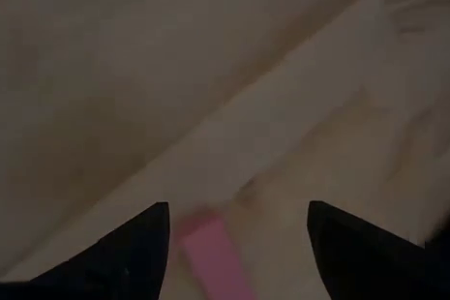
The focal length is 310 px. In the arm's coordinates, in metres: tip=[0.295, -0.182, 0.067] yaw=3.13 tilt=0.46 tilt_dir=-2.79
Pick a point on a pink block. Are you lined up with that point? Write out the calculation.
Pink block: pixel (218, 273)
Where the gripper would land: (172, 171)
Gap right in the image ≈ 0.029 m
Gap up in the image ≈ -0.072 m
Image right, in the arm's axes = (cos(yaw), sin(yaw)) = (cos(3.13), sin(3.13)) = (-1.000, 0.012)
Image up, in the arm's axes = (-sin(yaw), cos(yaw)) = (-0.012, -1.000)
Move = gap right × image right + gap up × image up = 0.029 × (-1.000, 0.012) + (-0.072) × (-0.012, -1.000) = (-0.028, 0.072) m
New position = tip + move = (0.295, -0.182) + (-0.028, 0.072) = (0.267, -0.110) m
Length of the move = √((-0.028)² + 0.072²) = 0.077 m
Lined up (within 0.02 m)? 0.077 ≥ 0.02, so no
